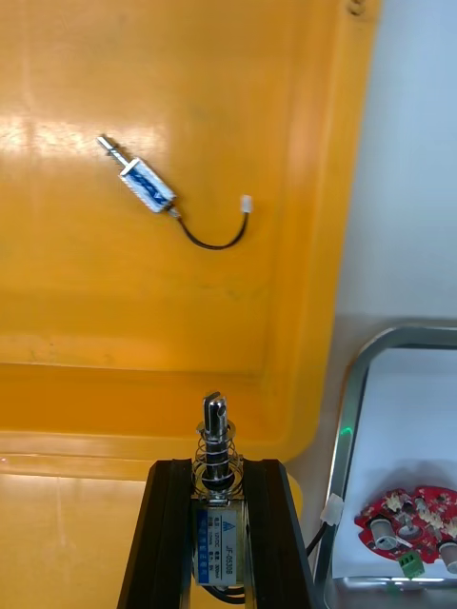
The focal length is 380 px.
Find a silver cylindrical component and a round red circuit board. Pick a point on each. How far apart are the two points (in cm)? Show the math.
Silver cylindrical component: pixel (383, 534), depth ≈ 27.9 cm
Round red circuit board: pixel (424, 519), depth ≈ 28.4 cm
Difference in the image plane ≈ 3.5 cm
Depth difference = 28.4 - 27.9 = 0.5 cm
Distance = √(difference in the image plane² + depth difference²) = √(3.5² + 0.5²) = 3.5 cm
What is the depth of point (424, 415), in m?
0.273
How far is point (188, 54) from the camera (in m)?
0.207
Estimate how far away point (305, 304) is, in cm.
17.9
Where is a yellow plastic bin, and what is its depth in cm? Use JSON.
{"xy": [109, 341], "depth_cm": 25.5}
